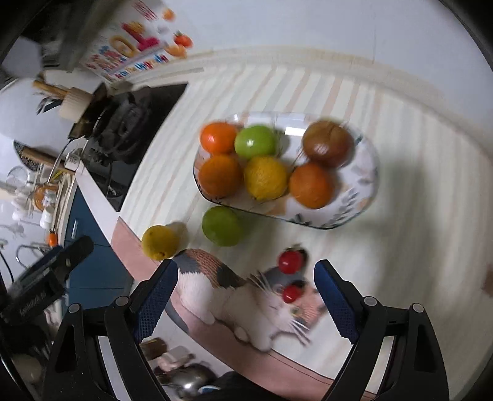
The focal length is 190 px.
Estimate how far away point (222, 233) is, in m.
0.24
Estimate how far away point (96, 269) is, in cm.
102.4
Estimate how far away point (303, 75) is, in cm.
29.4
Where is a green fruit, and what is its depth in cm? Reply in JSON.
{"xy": [221, 226], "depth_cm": 24.1}
